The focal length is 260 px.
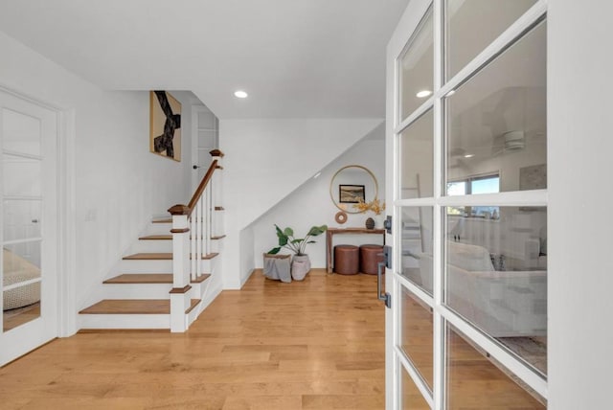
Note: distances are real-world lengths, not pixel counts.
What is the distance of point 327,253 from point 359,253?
53 centimetres

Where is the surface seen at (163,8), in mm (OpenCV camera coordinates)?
(-787, -1082, 1446)

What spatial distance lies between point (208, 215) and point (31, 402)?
1.87 meters

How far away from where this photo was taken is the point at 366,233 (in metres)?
4.26

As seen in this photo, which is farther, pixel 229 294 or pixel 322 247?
pixel 322 247

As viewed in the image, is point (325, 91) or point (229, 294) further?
point (229, 294)

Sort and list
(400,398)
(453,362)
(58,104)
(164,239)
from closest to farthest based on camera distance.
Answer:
(453,362) < (400,398) < (58,104) < (164,239)

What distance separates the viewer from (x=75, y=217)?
2238 millimetres

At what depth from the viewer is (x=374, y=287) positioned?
343 cm

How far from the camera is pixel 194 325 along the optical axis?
2424 millimetres

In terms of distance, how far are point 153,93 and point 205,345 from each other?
121 inches

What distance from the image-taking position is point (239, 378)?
1702mm

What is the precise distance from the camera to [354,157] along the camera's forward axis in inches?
178

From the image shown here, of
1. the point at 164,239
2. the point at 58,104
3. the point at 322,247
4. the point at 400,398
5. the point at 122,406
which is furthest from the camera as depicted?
the point at 322,247

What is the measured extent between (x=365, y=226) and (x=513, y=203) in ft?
13.3

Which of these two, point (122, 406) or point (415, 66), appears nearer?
point (415, 66)

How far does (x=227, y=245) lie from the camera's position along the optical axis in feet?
11.2

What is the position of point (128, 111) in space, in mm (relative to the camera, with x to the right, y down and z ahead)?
(-2012, -1058, 2980)

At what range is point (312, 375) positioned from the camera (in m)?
1.74

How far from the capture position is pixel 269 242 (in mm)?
4414

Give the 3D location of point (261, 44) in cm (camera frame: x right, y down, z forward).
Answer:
(-30, -108, 177)

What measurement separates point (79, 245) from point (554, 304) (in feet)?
9.98

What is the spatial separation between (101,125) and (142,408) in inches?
96.7
